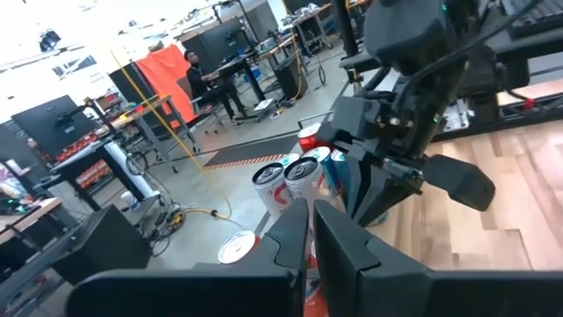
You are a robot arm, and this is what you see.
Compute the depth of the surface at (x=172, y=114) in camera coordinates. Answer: About 462.7 centimetres.
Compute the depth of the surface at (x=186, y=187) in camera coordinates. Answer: About 348.6 centimetres.
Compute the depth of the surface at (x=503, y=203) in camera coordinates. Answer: About 44.8 centimetres.
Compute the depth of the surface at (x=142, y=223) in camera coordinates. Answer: About 307.7 centimetres.
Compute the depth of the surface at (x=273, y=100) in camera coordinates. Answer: About 459.5 centimetres.
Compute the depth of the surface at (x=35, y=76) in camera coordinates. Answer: About 447.2 centimetres.
